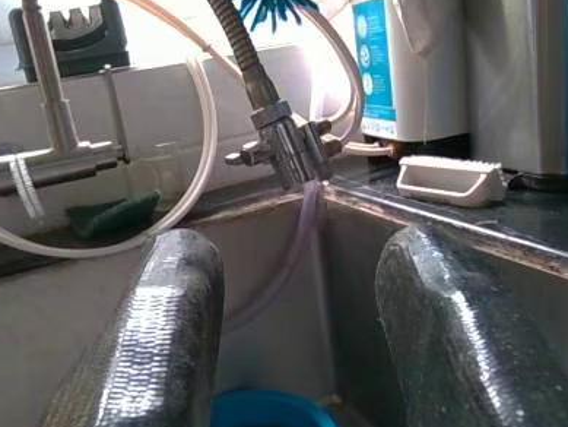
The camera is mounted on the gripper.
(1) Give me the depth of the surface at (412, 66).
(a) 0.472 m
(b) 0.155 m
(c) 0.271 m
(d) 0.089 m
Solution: a
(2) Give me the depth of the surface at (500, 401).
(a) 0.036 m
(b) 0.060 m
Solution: b
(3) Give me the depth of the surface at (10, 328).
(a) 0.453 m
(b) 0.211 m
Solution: a
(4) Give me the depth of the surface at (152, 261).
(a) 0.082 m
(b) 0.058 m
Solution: a
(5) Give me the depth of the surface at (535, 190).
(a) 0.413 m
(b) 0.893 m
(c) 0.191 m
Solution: a
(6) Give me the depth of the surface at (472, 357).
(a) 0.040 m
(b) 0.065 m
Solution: b
